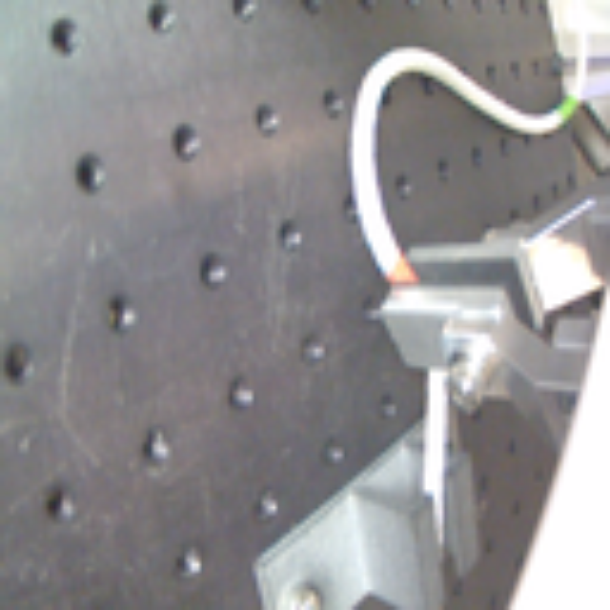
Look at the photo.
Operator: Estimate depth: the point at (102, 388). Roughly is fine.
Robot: 10cm
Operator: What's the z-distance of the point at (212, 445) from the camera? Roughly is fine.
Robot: 12cm
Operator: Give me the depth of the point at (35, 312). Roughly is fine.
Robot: 10cm
